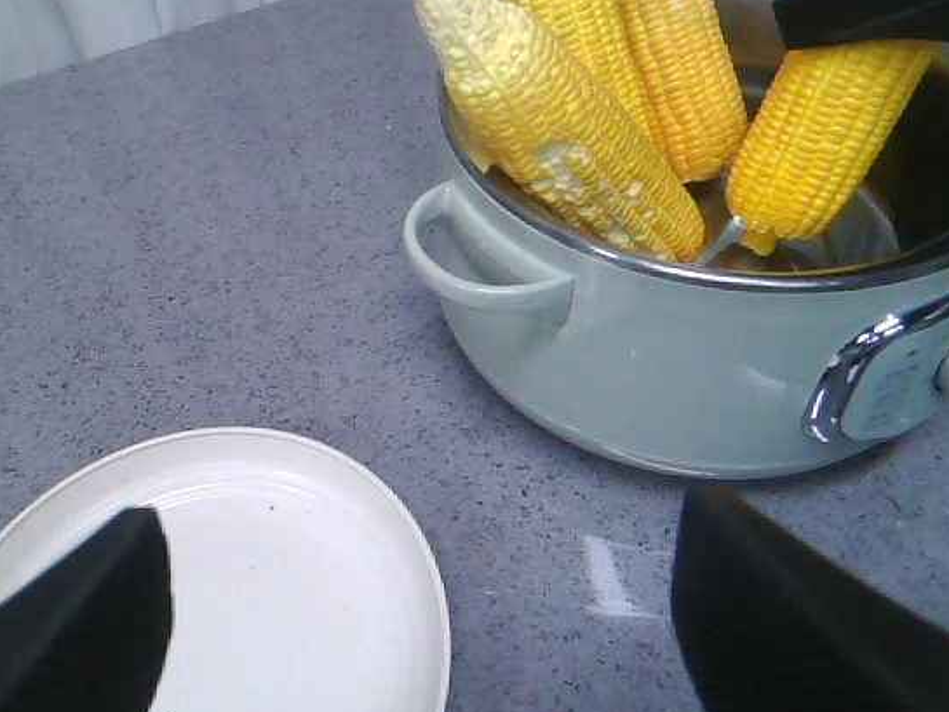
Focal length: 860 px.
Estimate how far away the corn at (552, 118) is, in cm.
30.0
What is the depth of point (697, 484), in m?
0.384
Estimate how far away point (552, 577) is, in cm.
36.3
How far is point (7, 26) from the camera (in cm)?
60.8
